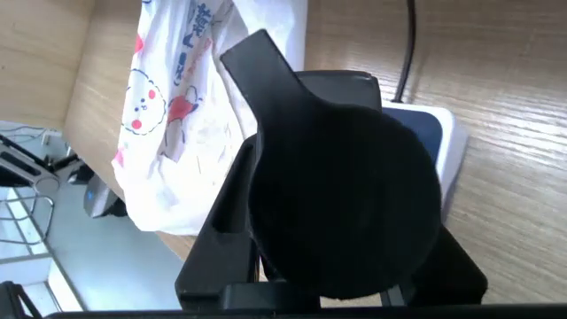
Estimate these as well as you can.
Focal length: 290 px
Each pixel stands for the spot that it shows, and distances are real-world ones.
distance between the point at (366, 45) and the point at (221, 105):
163 mm.
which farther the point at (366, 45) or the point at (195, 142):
The point at (195, 142).
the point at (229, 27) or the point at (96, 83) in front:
The point at (229, 27).
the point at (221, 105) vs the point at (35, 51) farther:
The point at (35, 51).
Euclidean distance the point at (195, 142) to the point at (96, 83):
350 mm.
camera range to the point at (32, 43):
544 mm.
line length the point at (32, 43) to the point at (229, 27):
465 mm.
